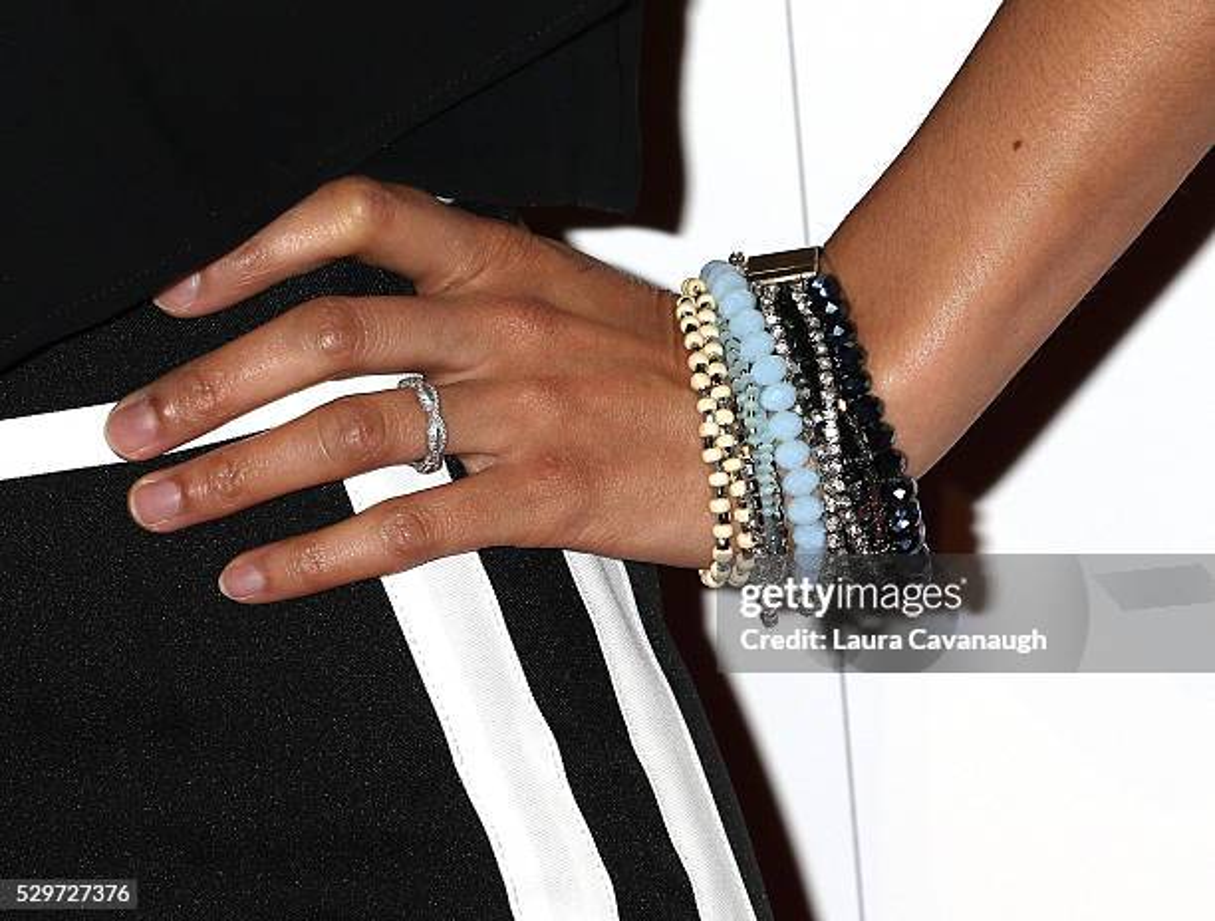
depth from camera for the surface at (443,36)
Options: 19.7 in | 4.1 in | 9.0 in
19.7 in
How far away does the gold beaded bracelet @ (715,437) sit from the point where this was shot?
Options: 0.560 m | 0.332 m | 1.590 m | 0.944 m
0.560 m
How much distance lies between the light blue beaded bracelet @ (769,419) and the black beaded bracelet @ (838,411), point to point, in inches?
0.7 in
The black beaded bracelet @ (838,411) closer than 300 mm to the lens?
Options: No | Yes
No
